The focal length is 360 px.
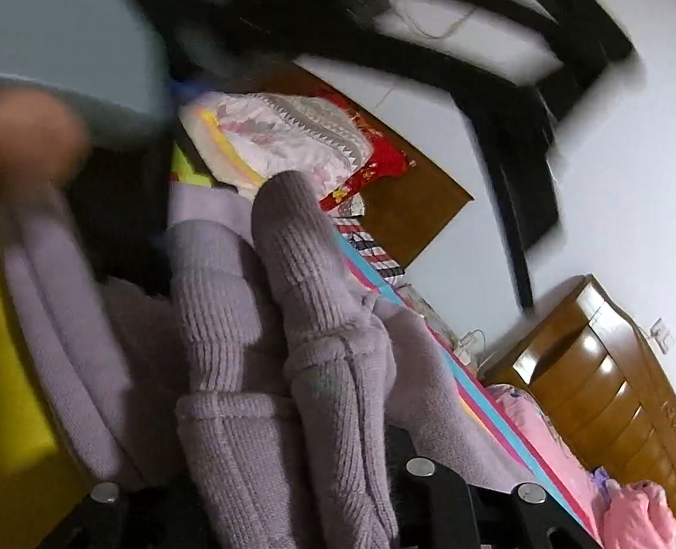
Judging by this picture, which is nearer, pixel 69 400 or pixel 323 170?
pixel 69 400

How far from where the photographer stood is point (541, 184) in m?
0.08

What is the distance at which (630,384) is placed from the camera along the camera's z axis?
3.950ft

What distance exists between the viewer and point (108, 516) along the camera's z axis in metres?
0.05

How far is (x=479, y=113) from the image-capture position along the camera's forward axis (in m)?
0.07

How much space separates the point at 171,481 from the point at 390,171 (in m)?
1.56

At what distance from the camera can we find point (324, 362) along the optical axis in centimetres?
6.9

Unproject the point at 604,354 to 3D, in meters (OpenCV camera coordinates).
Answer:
(1.156, 0.307, 1.244)

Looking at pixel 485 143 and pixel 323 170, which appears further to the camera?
pixel 323 170

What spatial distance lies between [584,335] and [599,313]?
12.6cm

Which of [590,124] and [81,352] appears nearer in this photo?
[81,352]

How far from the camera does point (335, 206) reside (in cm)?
134.4

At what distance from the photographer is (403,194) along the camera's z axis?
1.60m

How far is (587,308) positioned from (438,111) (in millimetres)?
1088

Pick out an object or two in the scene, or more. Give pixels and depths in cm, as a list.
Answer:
- ribbed pants (312, 390): 6.8 cm

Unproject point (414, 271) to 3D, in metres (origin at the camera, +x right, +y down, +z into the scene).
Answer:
(0.347, -0.016, 1.647)

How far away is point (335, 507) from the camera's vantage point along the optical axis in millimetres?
61

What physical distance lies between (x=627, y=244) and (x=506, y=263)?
2.078 ft
